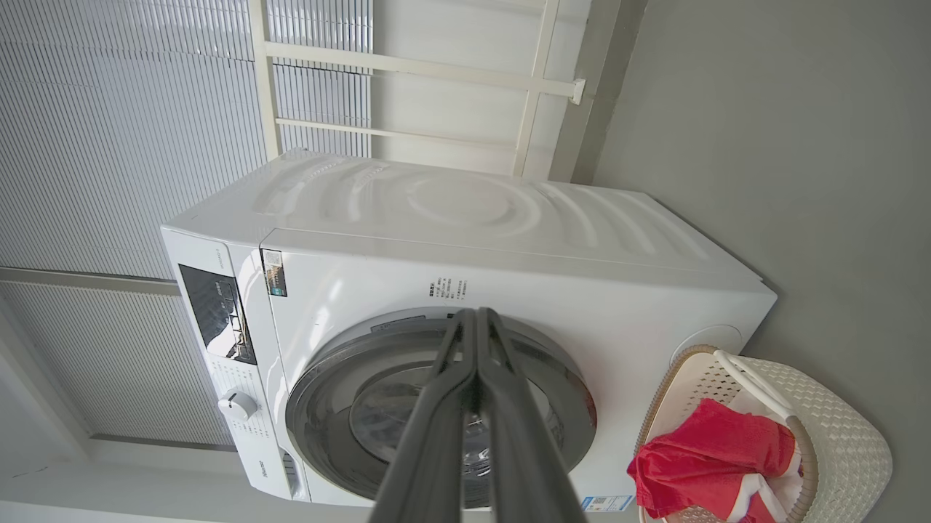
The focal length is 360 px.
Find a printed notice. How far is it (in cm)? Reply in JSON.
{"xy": [447, 289], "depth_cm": 49.4}
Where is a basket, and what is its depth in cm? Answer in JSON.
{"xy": [841, 444], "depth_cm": 34.3}
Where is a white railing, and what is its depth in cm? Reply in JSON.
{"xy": [270, 49], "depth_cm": 112.6}
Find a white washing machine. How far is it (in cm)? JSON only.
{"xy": [340, 249], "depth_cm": 47.4}
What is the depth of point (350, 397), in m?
0.579
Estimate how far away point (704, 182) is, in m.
0.716
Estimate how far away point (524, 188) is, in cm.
81.0
